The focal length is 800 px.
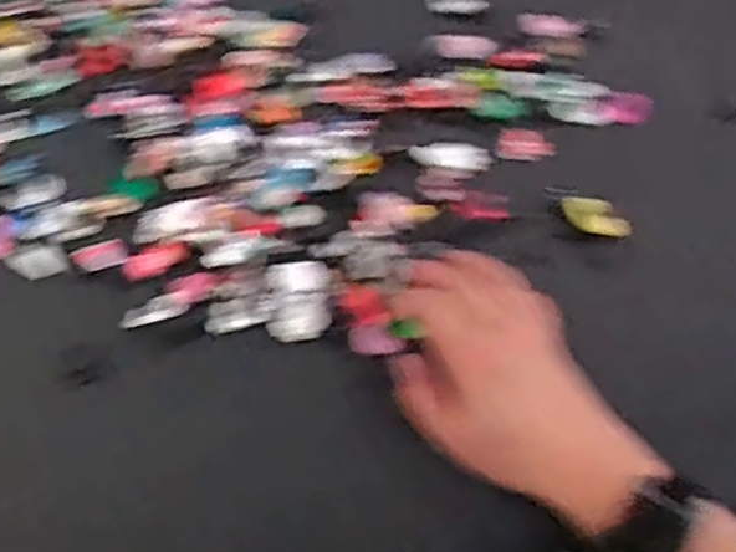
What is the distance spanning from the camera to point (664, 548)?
0.400m

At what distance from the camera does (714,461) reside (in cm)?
114.5

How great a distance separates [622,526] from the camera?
15.86 inches

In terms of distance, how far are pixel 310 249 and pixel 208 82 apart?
16.9 centimetres

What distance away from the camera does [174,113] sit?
1.879ft

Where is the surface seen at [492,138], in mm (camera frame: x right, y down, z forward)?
(88, -99, 597)

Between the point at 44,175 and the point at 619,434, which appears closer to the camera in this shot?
the point at 619,434

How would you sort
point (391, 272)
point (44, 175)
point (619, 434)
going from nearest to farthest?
point (619, 434) < point (391, 272) < point (44, 175)

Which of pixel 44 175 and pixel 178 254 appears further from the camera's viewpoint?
pixel 44 175

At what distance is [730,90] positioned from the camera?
85.2 cm

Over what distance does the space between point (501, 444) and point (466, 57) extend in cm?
33.6

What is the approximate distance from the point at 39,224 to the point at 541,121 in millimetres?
373

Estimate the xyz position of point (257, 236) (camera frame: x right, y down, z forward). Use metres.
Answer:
(-0.072, -0.024, 0.503)

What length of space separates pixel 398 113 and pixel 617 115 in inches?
6.40

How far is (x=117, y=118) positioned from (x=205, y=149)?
0.273 ft

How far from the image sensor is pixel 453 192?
561mm

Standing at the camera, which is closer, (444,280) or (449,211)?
(444,280)

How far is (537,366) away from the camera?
44.1 cm

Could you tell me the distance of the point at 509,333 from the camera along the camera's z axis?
44.5 centimetres

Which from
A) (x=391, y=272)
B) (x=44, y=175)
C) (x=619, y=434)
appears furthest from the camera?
(x=44, y=175)

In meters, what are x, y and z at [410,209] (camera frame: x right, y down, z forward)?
(0.026, -0.043, 0.537)

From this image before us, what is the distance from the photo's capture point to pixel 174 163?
0.543m

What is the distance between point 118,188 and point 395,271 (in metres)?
0.204
